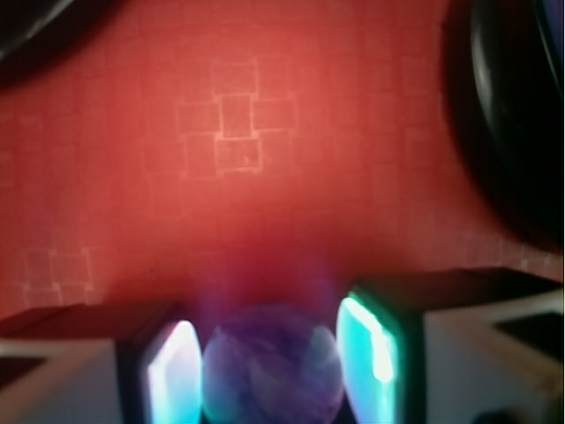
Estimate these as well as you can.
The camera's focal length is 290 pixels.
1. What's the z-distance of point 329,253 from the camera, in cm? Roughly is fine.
7
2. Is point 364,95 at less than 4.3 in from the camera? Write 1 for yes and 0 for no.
1
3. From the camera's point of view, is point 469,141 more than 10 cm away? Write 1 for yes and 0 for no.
0
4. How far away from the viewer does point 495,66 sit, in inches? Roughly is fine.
2
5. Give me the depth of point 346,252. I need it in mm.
66
